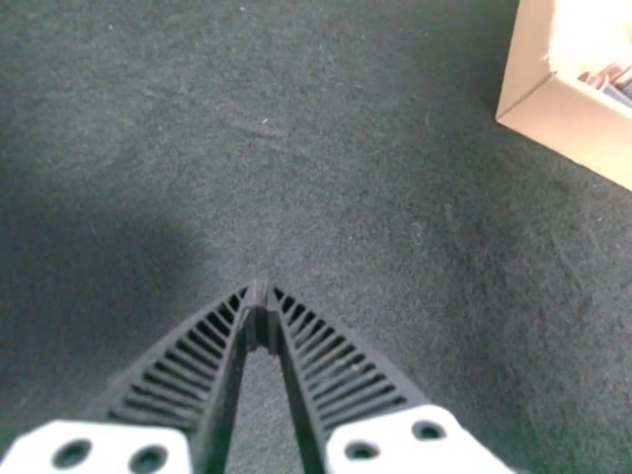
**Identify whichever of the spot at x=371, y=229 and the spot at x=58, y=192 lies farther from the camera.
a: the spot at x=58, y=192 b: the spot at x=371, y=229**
b

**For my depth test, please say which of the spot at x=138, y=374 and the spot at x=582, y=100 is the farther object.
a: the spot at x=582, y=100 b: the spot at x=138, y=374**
a

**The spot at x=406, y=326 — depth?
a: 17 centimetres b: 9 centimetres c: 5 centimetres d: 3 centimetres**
a

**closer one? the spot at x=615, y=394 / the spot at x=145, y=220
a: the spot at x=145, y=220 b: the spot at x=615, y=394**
a

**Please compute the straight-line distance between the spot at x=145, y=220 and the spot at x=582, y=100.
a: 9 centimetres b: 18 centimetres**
b

